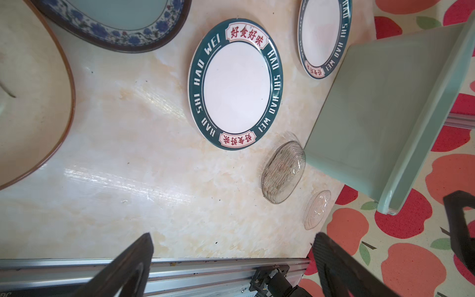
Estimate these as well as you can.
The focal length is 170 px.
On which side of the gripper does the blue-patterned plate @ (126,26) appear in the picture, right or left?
Left.
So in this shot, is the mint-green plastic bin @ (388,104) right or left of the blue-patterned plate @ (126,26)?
Right.
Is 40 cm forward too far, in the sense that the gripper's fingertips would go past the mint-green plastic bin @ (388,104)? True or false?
True.
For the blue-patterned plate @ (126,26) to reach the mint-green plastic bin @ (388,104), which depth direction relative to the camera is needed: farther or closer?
Farther.
